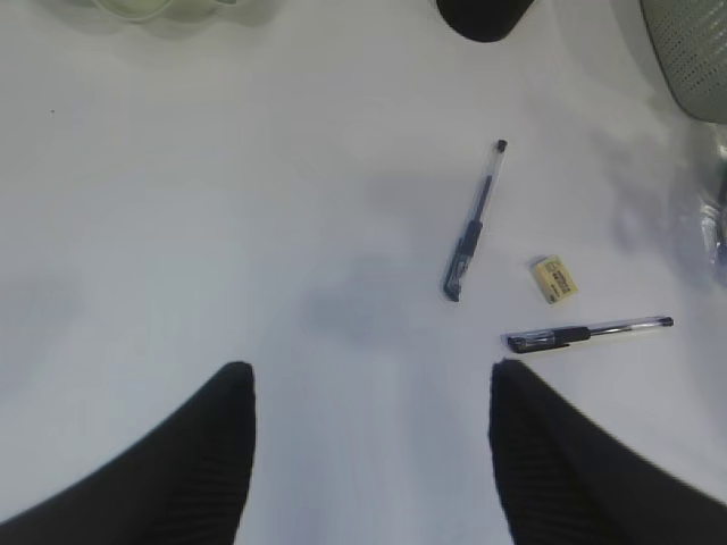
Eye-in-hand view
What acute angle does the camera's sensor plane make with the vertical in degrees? roughly 66 deg
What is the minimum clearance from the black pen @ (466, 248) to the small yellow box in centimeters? roughly 4.8 centimeters
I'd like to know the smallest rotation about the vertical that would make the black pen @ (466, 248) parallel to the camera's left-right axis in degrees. roughly 68 deg
